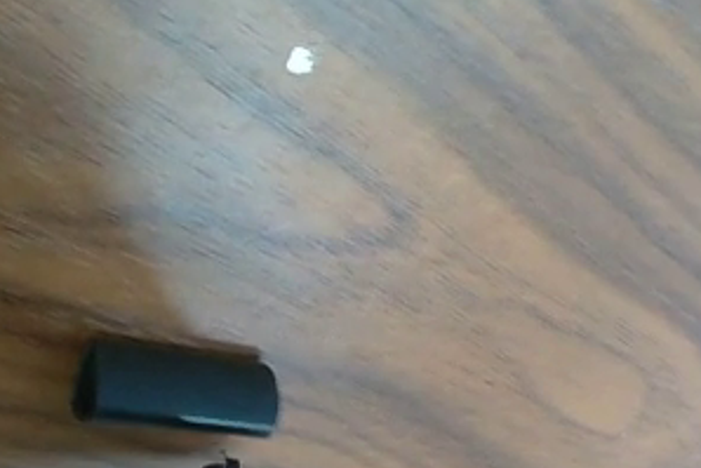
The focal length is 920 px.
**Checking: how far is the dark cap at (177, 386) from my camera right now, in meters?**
The depth is 0.137m.

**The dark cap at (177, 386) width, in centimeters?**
Just about 1.2cm.

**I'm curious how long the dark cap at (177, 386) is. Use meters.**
I'd guess 0.032m.

